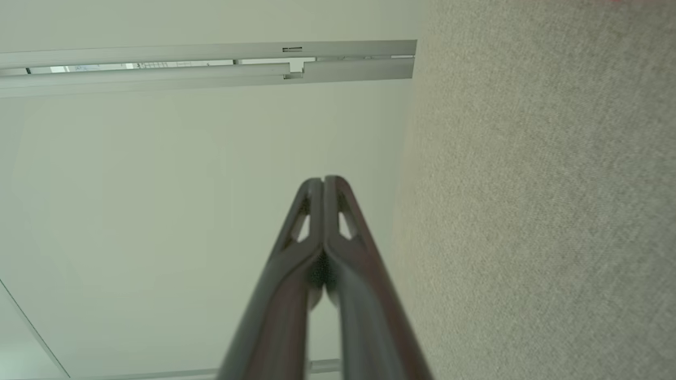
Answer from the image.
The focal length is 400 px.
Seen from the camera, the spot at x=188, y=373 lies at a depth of 49 inches.
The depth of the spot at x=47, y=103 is 26 inches.
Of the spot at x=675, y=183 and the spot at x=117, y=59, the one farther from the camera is the spot at x=117, y=59.
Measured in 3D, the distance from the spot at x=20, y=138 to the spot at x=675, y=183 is 35 inches.
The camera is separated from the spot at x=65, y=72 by 25 inches.
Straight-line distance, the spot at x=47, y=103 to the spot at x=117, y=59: 6 inches.
